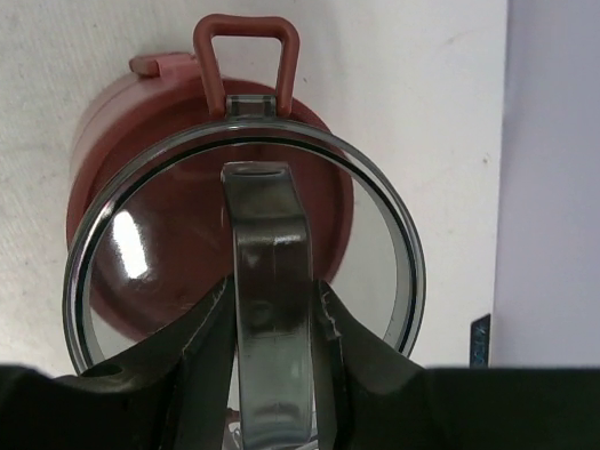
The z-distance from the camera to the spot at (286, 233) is 13.5 cm.
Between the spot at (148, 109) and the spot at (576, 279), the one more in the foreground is the spot at (148, 109).
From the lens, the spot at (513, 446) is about 3.1 cm away.
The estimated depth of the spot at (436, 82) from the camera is 41.0 cm.
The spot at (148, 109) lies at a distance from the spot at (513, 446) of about 18.8 cm.
